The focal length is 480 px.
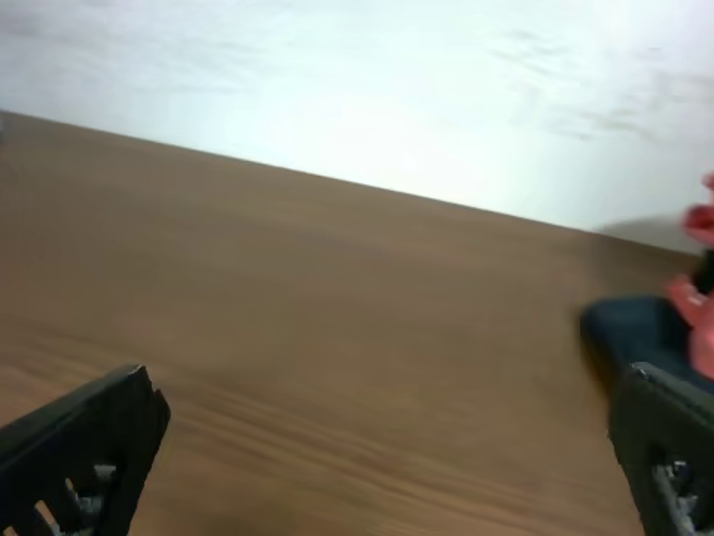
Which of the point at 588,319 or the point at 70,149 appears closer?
the point at 588,319

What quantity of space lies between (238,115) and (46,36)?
0.291 m

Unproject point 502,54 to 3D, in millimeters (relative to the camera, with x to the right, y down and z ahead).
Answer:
(160, -235, 519)

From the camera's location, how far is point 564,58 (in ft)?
1.648

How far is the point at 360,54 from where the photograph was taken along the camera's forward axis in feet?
1.855

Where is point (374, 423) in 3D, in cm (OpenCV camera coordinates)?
(1.2, 10.3, 31.9)

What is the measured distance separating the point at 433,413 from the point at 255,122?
1.551 feet

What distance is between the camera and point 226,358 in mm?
360

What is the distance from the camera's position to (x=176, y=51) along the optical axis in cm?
63.3

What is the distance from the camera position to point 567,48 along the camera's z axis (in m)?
0.497

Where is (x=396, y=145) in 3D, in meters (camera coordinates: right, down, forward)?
(0.051, -0.155, 0.607)

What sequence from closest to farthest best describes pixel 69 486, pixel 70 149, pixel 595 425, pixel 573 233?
pixel 69 486 < pixel 595 425 < pixel 573 233 < pixel 70 149

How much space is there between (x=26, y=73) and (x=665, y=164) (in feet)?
2.846

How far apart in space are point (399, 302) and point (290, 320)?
99 mm

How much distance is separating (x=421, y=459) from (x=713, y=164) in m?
0.474

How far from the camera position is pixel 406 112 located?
1.910ft

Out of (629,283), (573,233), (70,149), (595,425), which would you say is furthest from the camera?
(70,149)

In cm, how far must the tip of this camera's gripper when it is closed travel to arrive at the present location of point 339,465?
21.4

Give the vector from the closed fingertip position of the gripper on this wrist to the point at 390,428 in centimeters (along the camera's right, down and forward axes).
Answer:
(1.7, 7.1, 22.3)

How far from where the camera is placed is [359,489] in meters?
0.279

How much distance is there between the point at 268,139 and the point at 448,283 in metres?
0.338

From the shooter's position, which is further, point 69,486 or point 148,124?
point 148,124

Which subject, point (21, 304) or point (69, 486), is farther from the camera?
point (21, 304)

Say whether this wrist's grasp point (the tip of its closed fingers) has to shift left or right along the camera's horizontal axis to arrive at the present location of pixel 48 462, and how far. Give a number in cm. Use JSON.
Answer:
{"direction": "left", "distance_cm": 4.8}

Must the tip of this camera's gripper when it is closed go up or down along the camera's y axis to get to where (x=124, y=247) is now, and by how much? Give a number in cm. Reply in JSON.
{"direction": "up", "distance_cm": 5.4}

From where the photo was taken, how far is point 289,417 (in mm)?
319

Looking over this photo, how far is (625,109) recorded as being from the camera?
0.508 meters
